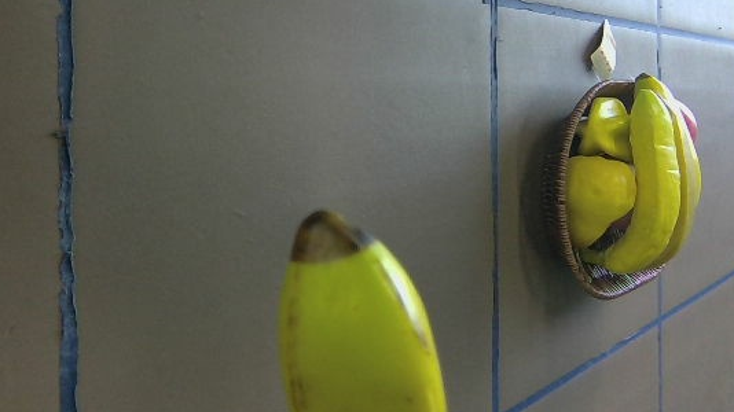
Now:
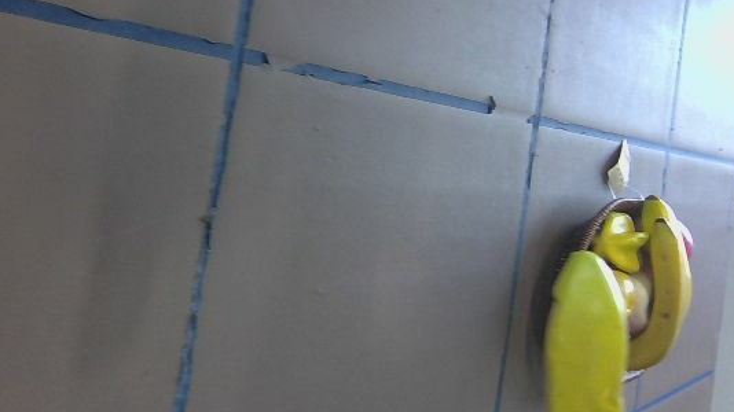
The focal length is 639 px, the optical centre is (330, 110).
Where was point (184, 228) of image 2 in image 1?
[26, 147]
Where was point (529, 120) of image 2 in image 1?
[485, 0]
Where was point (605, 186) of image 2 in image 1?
[589, 72]
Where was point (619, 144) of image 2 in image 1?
[599, 25]
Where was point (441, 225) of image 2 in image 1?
[391, 127]
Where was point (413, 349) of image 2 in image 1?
hidden
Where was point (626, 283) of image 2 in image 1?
[622, 172]
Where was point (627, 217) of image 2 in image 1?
[617, 101]
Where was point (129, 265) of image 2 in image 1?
out of view
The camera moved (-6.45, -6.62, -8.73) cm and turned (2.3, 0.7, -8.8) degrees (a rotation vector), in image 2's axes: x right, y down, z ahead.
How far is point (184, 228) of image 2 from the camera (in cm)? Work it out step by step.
Match in image 1: (26, 147)
Lens distortion: small
With the camera's turn undone = (26, 147) rotated by (-2.3, -0.7, 8.8) degrees = (12, 125)
Parallax in x = 12 - 184 = -172 px
Pixels from centre = 12 - 330 = -318 px
Depth = (focal length * move right - pixels from centre * move ahead) / parallax = (639 * (-6.45) - (-318) * (-8.73)) / (-172) = (-4121.55 - 2776.14) / (-172) = -6897.69 / (-172) = 40.1 cm
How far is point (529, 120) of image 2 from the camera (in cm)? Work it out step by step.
Match in image 1: (485, 0)
Lens distortion: small
With the camera's turn undone = (485, 0) rotated by (-2.3, -0.7, 8.8) degrees = (489, 51)
Parallax in y = 51 - 120 = -69 px
Pixels from centre = 51 - 110 = -59 px
Depth = (focal length * move down - pixels from centre * move ahead) / parallax = (639 * (-6.62) - (-59) * (-8.73)) / (-69) = (-4230.18 - 515.07) / (-69) = -4745.25 / (-69) = 68.8 cm
